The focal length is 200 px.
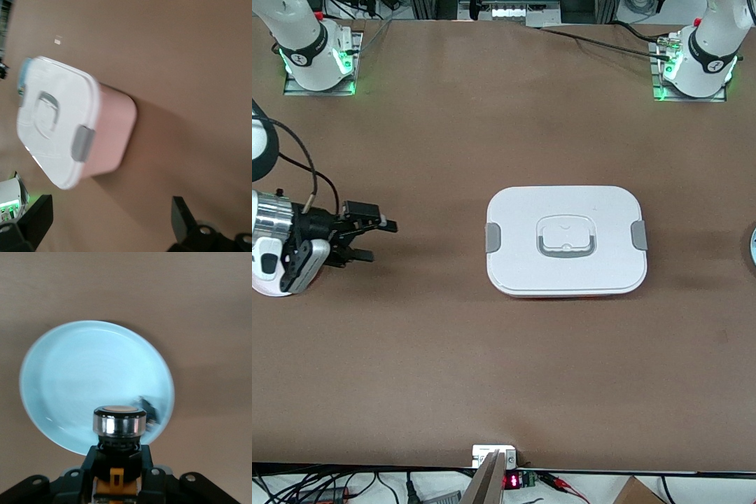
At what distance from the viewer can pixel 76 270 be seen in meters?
0.219

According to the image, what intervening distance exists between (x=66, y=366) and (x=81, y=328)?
0.053 meters

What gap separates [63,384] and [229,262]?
23.5 centimetres

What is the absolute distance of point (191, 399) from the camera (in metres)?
0.264

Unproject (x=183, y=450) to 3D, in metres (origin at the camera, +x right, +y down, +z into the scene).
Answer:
(0.085, 0.106, 0.294)

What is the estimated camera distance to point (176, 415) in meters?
0.274

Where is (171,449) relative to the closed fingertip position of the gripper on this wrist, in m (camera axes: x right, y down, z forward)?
(0.072, 0.041, 0.132)

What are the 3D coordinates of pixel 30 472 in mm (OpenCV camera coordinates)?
(-156, 155, 333)

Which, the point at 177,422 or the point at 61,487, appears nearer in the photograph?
the point at 61,487

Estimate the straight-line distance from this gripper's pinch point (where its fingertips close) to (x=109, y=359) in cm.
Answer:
12.3

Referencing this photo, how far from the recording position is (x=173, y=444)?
29.2 centimetres

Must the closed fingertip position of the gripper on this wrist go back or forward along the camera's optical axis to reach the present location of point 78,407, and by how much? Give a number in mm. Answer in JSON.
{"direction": "forward", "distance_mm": 114}

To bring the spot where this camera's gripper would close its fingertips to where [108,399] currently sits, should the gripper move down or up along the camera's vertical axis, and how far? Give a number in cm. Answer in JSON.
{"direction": "up", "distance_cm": 3.6}

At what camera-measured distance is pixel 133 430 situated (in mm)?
129

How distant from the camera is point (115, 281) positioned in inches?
8.64

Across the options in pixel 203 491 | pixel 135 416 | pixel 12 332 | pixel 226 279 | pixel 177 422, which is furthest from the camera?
pixel 177 422

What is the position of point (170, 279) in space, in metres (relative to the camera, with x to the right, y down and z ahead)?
(0.048, -0.105, 0.214)

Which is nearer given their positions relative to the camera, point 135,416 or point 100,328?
point 135,416

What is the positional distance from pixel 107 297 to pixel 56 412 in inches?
6.59

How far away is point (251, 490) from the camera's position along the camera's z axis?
0.314m

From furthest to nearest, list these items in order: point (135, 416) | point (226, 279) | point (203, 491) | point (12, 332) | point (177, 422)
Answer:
point (177, 422), point (12, 332), point (226, 279), point (135, 416), point (203, 491)

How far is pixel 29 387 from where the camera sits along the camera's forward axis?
264 millimetres

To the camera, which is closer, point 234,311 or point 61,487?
point 61,487

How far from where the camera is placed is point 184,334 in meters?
0.234

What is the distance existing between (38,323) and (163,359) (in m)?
0.154

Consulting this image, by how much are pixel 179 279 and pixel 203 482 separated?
19.4 cm

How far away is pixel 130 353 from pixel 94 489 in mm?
157
